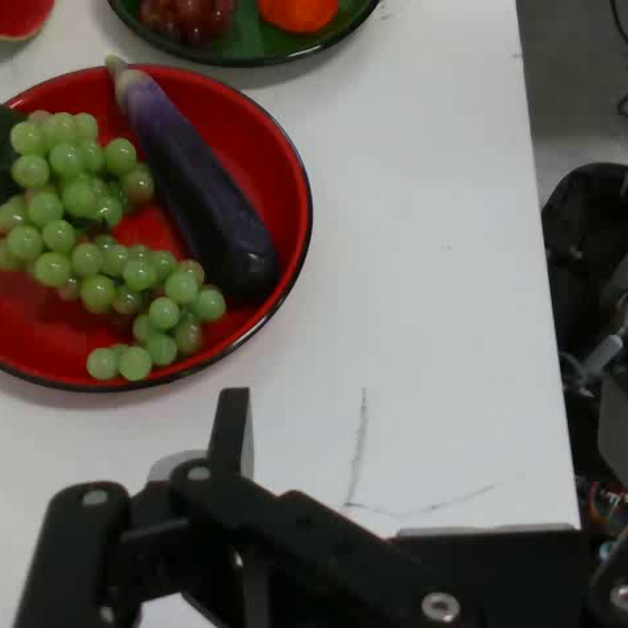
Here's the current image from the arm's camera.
> Determine if the red plate @ x=38, y=336 sits right or left of the eggplant in the picture.
Left.
> in the photo, does the red plate @ x=38, y=336 have to go down or up to get to the eggplant?
Up.
> Does the eggplant come in wider than 0.02 meters? Reply YES or NO.
YES.
